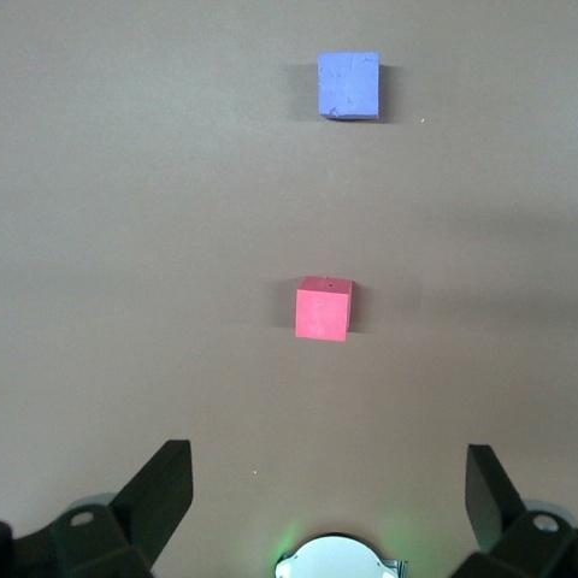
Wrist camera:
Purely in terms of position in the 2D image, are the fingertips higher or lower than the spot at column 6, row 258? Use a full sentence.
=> The fingertips are lower in the 2D image.
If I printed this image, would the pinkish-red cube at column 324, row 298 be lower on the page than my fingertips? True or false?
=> False.
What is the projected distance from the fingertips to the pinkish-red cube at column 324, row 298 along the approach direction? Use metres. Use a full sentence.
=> The axial distance from the jaws to the pinkish-red cube at column 324, row 298 is 0.376 metres.
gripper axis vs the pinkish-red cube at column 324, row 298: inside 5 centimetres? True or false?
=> true
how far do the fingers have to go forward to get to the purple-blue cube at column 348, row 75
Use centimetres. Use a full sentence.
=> The gripper's remaining advance to be level with the purple-blue cube at column 348, row 75 is 32.7 centimetres.
